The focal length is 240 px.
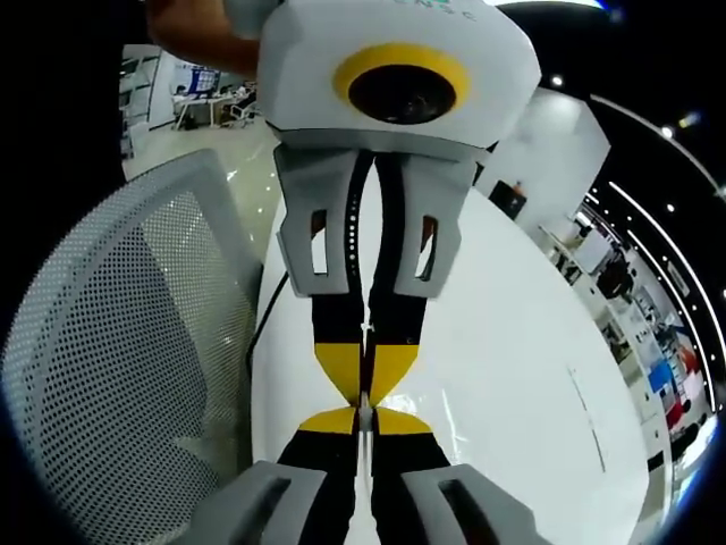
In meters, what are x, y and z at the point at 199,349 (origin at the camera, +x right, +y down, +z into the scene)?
(-0.152, 0.054, 0.183)

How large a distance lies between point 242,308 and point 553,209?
9.740 ft

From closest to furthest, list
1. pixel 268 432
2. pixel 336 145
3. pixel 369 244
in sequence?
pixel 336 145
pixel 268 432
pixel 369 244

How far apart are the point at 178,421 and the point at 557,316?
82.4 centimetres

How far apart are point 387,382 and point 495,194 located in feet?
10.010

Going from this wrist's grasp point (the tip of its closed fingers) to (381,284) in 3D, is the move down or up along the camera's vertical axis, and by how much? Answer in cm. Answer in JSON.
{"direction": "up", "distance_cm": 5.8}

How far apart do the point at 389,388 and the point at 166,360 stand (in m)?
0.174

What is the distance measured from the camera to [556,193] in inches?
72.84

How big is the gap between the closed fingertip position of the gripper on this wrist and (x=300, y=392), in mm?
108

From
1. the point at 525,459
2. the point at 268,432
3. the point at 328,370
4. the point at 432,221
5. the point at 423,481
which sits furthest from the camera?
the point at 525,459

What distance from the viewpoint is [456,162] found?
8.9cm

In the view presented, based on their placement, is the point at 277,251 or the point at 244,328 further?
the point at 277,251

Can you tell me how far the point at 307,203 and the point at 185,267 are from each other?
172mm

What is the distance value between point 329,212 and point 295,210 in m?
0.016

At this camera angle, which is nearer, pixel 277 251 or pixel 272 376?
pixel 272 376

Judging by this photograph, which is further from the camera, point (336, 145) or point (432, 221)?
point (432, 221)

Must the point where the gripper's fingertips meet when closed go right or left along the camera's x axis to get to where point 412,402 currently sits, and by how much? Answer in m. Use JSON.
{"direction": "right", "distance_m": 0.042}

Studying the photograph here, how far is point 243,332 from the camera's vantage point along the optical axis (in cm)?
24.6

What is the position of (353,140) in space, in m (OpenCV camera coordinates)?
(-0.003, -0.055, 0.075)

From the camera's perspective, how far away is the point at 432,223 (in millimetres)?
106

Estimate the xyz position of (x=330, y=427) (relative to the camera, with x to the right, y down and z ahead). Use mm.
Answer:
(-13, 57, 89)

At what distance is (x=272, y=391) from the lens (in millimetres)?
194

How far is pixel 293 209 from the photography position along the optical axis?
4.01 inches

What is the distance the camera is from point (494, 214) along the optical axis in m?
1.105

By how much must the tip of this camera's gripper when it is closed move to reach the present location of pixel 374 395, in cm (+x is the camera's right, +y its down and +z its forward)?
(-0.4, 0.6, 0.5)

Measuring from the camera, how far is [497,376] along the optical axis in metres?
0.294

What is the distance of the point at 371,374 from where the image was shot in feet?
0.425
